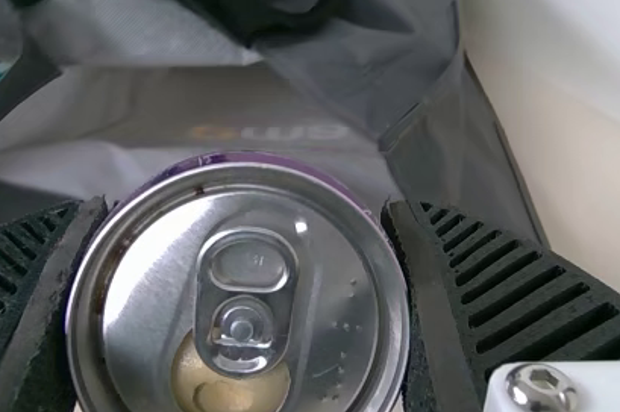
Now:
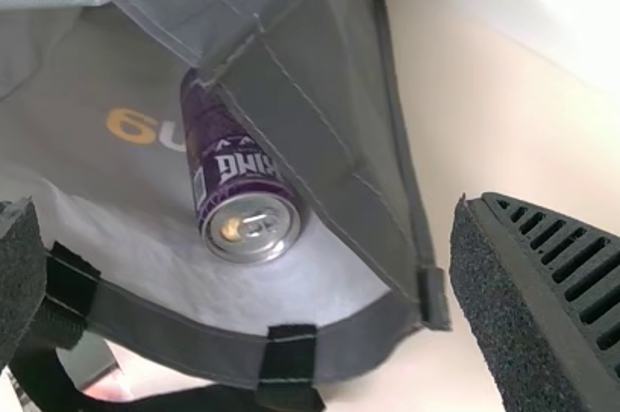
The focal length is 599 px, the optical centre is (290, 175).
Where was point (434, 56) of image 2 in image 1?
[512, 118]
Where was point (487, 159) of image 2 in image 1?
[571, 216]
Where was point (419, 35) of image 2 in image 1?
[496, 97]
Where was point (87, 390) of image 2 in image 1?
out of view
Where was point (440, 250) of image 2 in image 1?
hidden
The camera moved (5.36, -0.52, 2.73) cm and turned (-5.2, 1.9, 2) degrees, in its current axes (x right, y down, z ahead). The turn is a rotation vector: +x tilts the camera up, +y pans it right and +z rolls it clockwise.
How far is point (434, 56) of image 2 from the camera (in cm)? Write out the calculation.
Match in image 1: (512, 118)
Lens distortion: small
Corrected for the turn = (512, 118) rotated by (5.2, -1.9, -2) degrees = (489, 56)
Disparity in x = 489 - 434 = 55 px
Pixels from centre = 489 - 290 = 199 px
Depth = (focal length × move right - pixels from centre × move ahead) / disparity = (599 × 5.36 - 199 × 2.73) / 55 = (3210.64 - 543.27) / 55 = 2667.37 / 55 = 48.5 cm
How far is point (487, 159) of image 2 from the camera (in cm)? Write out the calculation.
Match in image 1: (571, 216)
Lens distortion: small
Corrected for the turn = (571, 216) rotated by (5.2, -1.9, -2) degrees = (547, 152)
Disparity in x = 547 - 487 = 60 px
Pixels from centre = 547 - 290 = 257 px
Depth = (focal length × move right - pixels from centre × move ahead) / disparity = (599 × 5.36 - 257 × 2.73) / 60 = (3210.64 - 701.61) / 60 = 2509.03 / 60 = 41.8 cm
